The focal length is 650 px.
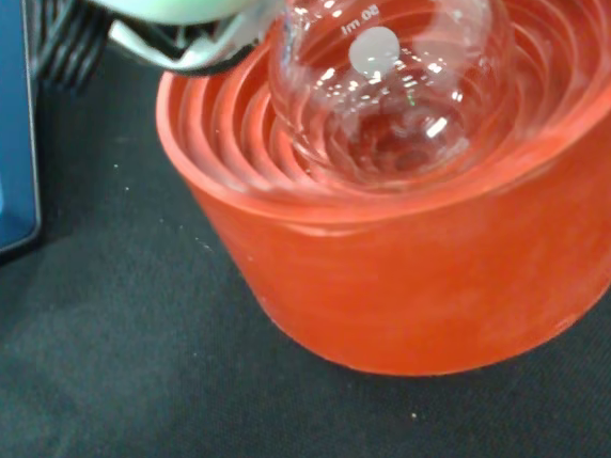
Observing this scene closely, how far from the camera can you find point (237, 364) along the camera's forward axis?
0.15 meters

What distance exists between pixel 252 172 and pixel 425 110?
0.04 meters

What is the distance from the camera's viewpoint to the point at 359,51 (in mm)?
124

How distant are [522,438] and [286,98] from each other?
78 mm

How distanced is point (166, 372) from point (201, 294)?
22 mm

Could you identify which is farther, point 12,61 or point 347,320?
point 12,61

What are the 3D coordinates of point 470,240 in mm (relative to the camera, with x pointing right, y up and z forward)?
(25, -2, 100)

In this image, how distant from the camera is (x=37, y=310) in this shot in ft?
0.57

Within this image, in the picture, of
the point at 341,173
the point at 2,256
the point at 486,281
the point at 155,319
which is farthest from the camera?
the point at 2,256

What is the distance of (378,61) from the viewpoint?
0.407 feet

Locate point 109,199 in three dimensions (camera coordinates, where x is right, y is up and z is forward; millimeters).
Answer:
(-59, 9, 198)

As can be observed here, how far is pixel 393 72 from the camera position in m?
0.12

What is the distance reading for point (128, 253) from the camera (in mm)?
179

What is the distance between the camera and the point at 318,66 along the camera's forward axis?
0.419 feet

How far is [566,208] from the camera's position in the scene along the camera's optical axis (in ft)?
0.34

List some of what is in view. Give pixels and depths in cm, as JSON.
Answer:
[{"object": "round-bottom flask", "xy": [390, 80], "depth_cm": 12.5}]

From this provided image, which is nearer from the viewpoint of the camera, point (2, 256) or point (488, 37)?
point (488, 37)

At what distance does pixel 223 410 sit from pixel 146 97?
0.13 m
